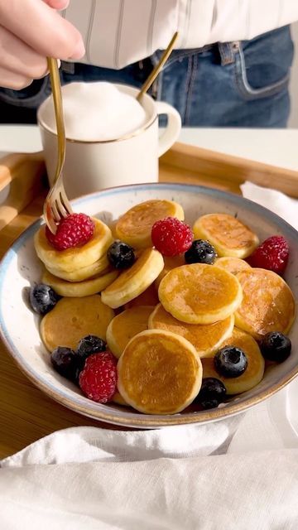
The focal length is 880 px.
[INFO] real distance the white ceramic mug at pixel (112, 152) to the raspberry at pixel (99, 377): 16.1 centimetres
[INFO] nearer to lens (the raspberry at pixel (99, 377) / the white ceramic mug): the raspberry
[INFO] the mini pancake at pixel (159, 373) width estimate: 4.2 centimetres
